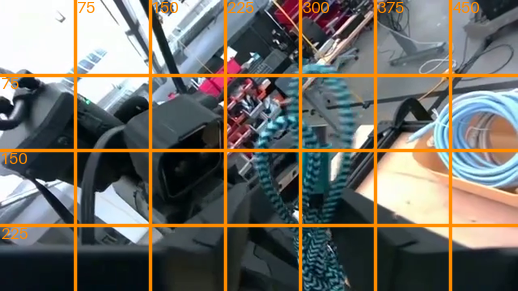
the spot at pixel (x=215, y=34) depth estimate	4.0m
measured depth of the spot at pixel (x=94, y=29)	3.2m
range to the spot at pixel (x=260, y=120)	2.3m
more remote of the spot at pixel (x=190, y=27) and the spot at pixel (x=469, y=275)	the spot at pixel (x=190, y=27)
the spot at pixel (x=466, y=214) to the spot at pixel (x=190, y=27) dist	4.1m
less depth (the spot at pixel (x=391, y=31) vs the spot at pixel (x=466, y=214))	the spot at pixel (x=466, y=214)
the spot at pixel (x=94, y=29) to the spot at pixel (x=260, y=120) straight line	2.6m
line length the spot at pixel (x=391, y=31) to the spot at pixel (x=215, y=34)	2.5m
